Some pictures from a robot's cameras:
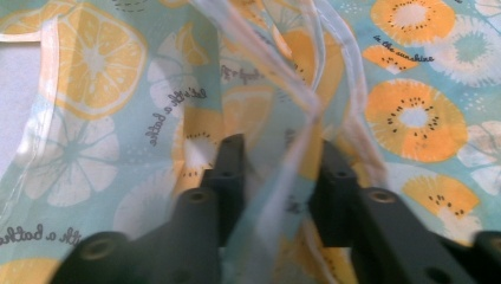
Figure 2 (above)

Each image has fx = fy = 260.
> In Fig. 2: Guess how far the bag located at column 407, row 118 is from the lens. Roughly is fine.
Roughly 13 centimetres.
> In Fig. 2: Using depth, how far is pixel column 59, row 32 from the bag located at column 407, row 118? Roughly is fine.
Just about 18 centimetres.
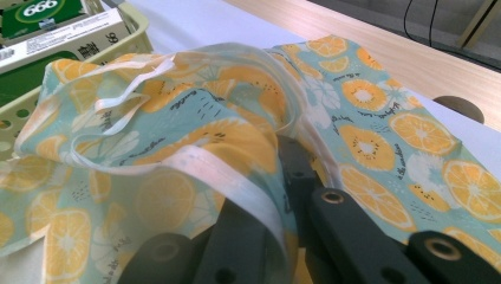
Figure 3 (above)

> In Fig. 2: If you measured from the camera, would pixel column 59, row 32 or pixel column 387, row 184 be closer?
Pixel column 387, row 184 is closer to the camera.
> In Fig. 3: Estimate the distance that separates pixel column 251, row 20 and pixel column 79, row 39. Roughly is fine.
Close to 22 centimetres.
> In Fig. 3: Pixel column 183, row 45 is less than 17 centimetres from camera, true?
no
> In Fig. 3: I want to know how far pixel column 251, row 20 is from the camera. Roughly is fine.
I'd estimate 36 centimetres.
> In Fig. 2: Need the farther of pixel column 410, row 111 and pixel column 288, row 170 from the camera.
Pixel column 410, row 111 sits farther back.
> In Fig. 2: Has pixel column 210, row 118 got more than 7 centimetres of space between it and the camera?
yes
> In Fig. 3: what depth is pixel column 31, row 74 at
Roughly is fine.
About 21 centimetres.
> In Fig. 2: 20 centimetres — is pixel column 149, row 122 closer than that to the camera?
yes
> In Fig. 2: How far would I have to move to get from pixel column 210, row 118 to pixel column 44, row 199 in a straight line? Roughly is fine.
Best guess: 7 centimetres.
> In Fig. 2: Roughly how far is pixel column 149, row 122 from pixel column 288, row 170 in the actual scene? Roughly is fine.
Looks like 6 centimetres.
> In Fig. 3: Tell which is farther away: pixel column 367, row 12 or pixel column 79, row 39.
My answer is pixel column 367, row 12.
